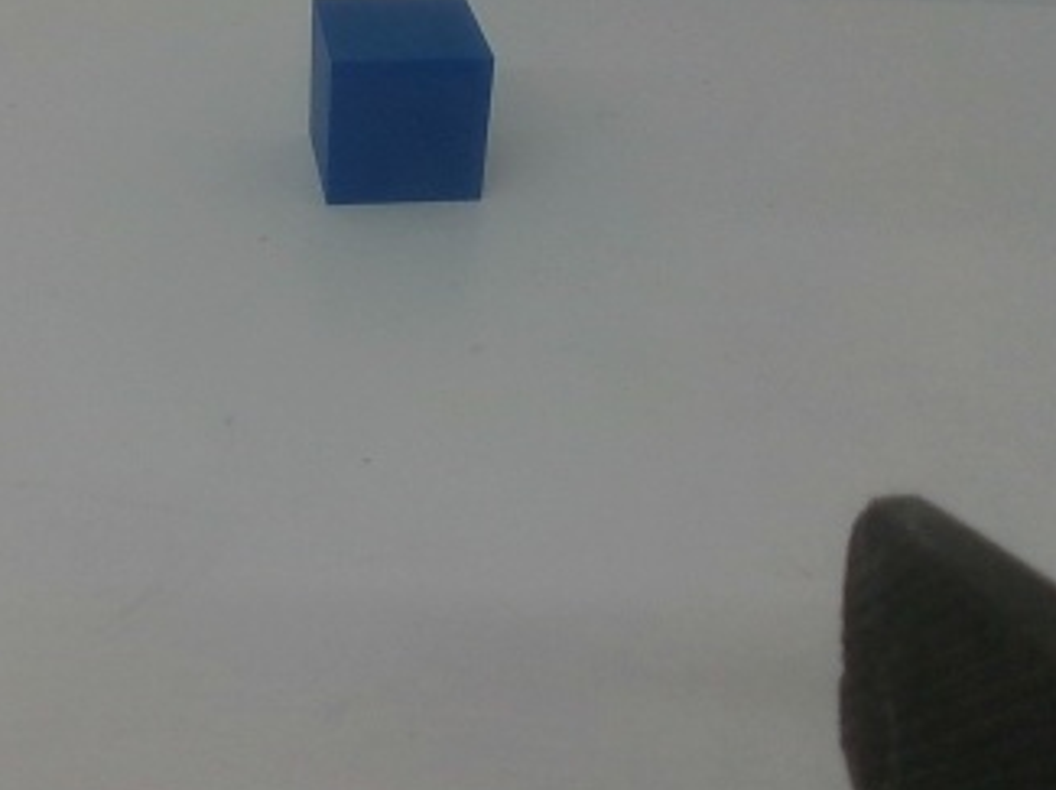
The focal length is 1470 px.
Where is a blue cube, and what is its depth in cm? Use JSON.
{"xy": [401, 53], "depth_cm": 44.4}
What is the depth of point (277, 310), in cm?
42.5
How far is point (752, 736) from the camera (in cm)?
29.9
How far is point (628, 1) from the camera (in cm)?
62.4
